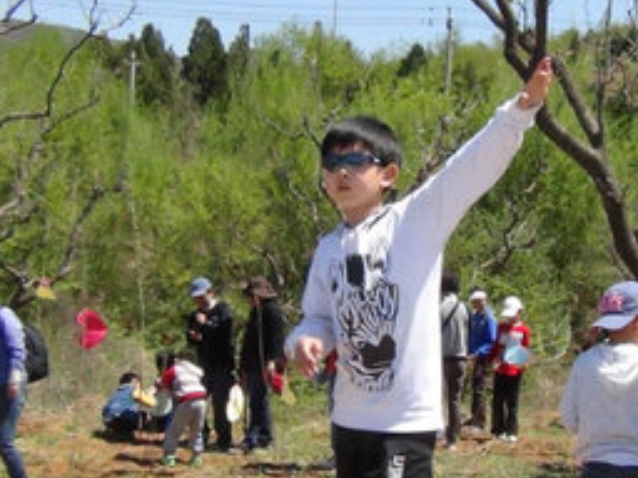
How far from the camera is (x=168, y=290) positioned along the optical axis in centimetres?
2743

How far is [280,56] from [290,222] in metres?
4.14

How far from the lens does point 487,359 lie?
12391 mm

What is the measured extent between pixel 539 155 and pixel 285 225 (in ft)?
18.6

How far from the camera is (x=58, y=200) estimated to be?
25.5 metres

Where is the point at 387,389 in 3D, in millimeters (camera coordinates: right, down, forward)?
(194, 427, 3291)

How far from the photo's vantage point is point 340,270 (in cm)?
341

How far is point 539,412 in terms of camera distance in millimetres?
17072

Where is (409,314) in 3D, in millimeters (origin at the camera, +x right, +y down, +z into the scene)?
(260, 217, 3316)

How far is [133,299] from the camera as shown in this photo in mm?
27950

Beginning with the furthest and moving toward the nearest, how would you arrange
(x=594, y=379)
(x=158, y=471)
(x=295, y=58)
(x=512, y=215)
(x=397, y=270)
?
(x=295, y=58), (x=512, y=215), (x=158, y=471), (x=594, y=379), (x=397, y=270)

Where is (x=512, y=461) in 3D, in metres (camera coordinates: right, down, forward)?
(1.73, 2.01, 10.33)

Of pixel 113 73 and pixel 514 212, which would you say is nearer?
pixel 514 212

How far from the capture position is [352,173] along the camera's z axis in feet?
11.3

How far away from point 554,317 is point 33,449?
1532 centimetres

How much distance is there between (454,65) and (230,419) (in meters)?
25.8

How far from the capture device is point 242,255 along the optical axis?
1009 inches

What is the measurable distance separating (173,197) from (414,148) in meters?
8.03

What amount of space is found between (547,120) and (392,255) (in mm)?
5208

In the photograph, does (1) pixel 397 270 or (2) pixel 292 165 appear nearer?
(1) pixel 397 270

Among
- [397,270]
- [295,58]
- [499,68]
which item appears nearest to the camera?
[397,270]

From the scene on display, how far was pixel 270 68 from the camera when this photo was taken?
85.9 feet

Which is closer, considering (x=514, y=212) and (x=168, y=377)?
(x=168, y=377)
